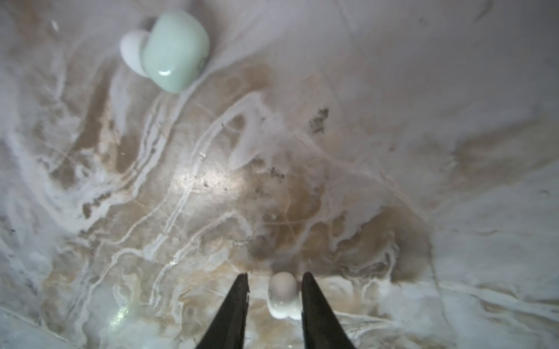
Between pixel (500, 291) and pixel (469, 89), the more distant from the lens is pixel (500, 291).
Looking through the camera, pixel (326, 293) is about 4 inches away.
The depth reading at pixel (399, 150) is 3 inches.
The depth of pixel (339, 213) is 3 inches.
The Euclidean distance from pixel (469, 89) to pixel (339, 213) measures 2 inches.
